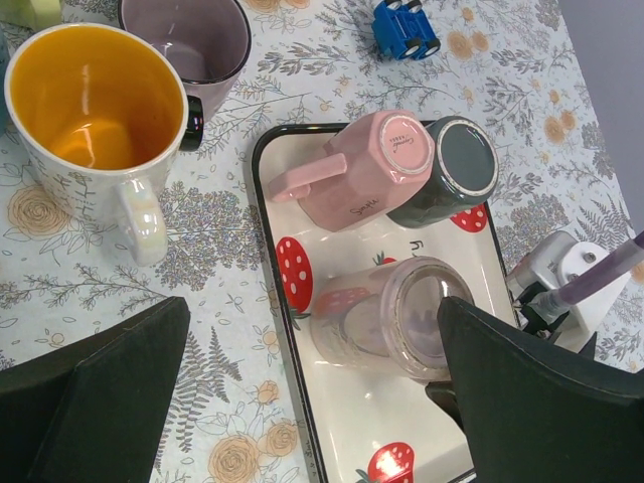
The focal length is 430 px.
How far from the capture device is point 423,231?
0.46 m

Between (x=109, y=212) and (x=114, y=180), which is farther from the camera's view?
(x=109, y=212)

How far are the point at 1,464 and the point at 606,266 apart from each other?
0.690 feet

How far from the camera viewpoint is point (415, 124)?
327 millimetres

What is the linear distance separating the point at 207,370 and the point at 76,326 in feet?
0.33

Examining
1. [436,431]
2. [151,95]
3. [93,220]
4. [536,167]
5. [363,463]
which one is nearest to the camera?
[151,95]

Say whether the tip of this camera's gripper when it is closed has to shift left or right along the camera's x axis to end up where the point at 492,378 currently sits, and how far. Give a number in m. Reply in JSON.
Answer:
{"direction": "right", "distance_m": 0.044}

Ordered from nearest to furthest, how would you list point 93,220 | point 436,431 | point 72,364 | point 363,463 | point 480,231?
point 72,364, point 93,220, point 363,463, point 436,431, point 480,231

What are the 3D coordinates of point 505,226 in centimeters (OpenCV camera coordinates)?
(22.0, -1.7, 51.7)

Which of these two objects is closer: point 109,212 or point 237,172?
point 109,212

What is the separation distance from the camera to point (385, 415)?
1.293 ft

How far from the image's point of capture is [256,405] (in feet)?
1.15

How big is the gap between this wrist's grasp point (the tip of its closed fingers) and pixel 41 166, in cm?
18.9

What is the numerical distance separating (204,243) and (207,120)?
0.344 ft

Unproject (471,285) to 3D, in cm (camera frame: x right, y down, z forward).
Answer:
(16.2, 4.7, 46.8)

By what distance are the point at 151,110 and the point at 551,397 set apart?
11.21 inches

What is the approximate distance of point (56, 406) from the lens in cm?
7.3

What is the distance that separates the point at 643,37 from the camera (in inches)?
24.52

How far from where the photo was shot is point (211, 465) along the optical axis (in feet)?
1.07

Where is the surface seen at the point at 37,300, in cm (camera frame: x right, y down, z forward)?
(-19.8, 4.1, 29.8)

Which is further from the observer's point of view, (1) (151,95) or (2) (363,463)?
(2) (363,463)

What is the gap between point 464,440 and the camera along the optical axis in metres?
0.42

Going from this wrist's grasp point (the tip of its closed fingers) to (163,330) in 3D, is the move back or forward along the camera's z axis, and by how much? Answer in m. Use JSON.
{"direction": "back", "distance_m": 0.025}

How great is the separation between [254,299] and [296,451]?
0.429 feet

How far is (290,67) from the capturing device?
42.7 cm

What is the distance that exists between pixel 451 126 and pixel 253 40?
20.5 centimetres

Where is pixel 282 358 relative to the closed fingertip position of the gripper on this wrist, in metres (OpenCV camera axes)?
(-0.032, 0.079, 0.217)
